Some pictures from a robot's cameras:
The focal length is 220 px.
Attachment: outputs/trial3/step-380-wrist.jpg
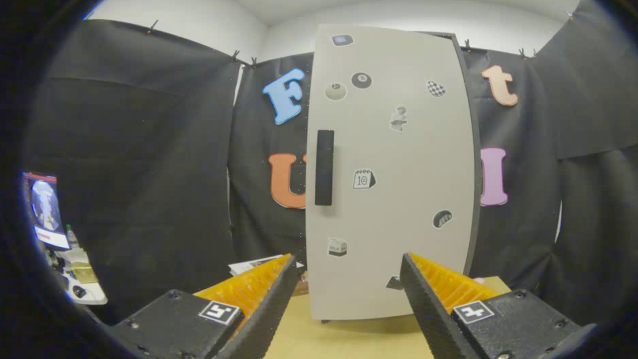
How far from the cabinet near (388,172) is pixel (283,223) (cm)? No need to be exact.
83 cm
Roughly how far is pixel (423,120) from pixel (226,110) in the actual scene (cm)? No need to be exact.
116 cm
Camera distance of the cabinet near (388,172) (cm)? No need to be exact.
35 cm
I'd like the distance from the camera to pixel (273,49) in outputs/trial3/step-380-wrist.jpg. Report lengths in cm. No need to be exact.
192 cm
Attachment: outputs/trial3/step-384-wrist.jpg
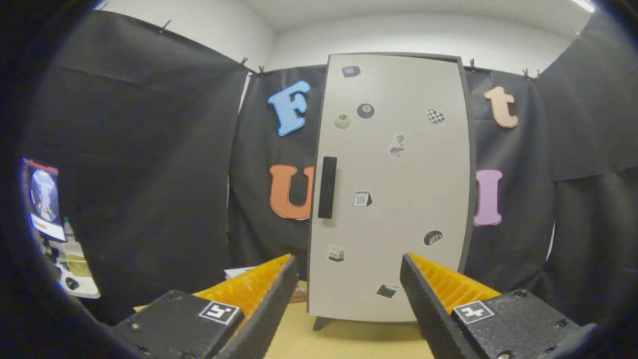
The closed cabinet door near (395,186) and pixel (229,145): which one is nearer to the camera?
The closed cabinet door near (395,186)
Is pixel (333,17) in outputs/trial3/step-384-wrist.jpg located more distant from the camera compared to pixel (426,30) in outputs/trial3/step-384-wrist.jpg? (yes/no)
Yes
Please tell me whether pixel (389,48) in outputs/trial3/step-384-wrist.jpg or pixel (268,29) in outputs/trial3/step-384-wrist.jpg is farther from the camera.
Pixel (268,29) in outputs/trial3/step-384-wrist.jpg
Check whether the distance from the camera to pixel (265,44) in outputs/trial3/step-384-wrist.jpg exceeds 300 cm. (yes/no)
No
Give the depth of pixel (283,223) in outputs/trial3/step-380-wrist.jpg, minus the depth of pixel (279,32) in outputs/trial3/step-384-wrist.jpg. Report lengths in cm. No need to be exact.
-104 cm
